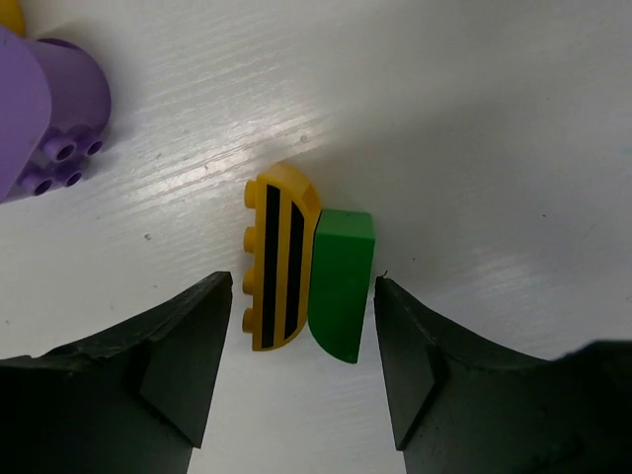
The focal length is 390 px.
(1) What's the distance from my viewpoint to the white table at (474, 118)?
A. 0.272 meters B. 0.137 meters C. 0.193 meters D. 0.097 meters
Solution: B.
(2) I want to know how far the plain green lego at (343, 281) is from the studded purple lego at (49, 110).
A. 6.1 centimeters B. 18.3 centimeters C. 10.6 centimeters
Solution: C.
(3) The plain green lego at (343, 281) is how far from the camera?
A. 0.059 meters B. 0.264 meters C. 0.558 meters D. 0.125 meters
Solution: D.
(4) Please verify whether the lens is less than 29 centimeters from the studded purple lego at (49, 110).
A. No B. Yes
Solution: B.
